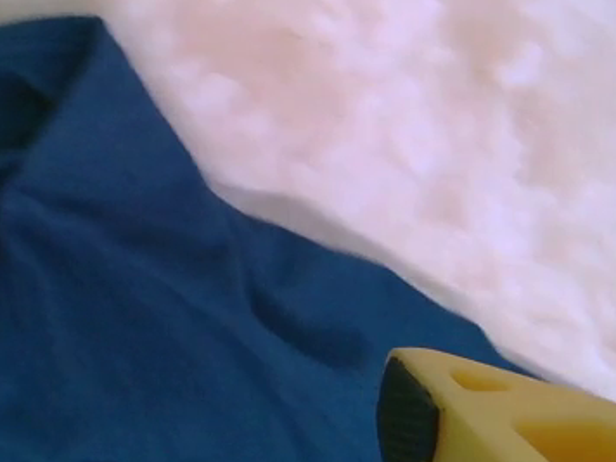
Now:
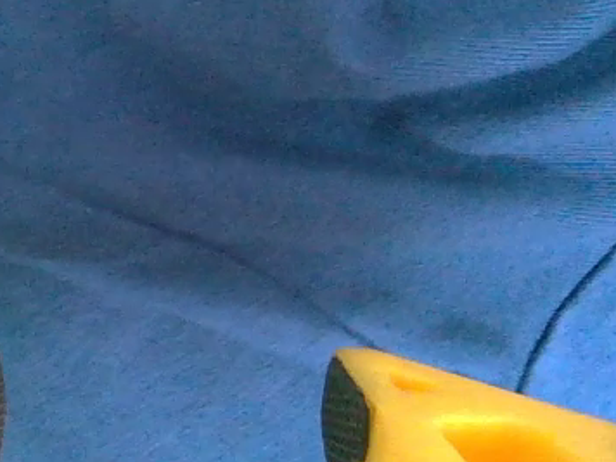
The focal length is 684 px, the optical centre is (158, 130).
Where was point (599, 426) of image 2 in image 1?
on the gripper
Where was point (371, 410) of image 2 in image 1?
on the gripper
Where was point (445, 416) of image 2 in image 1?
on the gripper
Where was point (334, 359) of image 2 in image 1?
on the gripper
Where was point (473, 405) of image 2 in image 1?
on the gripper
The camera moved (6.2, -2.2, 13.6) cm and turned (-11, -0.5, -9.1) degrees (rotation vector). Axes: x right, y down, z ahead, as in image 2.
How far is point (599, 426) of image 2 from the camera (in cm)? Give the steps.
Match in image 1: it moves with the camera, so can't triangulate
Depth by eye ≈ 6.9 cm
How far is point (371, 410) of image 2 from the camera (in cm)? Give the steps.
Match in image 1: it moves with the camera, so can't triangulate
Depth by eye ≈ 7.5 cm
